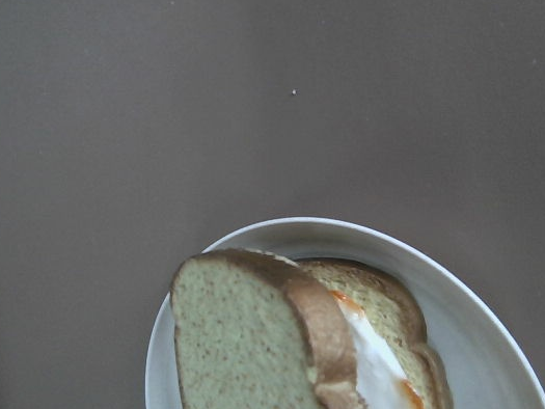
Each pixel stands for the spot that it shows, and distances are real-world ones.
Prompt: How much is the distance from pixel (x=261, y=219) to pixel (x=330, y=307)? Tell me briefly.
Response: Somewhere around 116 millimetres.

Prompt: Check which of pixel (x=330, y=307) and pixel (x=106, y=60) is farther from the camera. Tell me briefly.
Response: Pixel (x=106, y=60) is further.

Prompt: Of pixel (x=533, y=348) and pixel (x=363, y=133), which lies nearer to the camera? Tell me briefly.
Response: Going with pixel (x=533, y=348).

Prompt: Figure out whether pixel (x=96, y=51) or pixel (x=261, y=219) is nearer the camera. Tell me briefly.
Response: I'd say pixel (x=261, y=219).

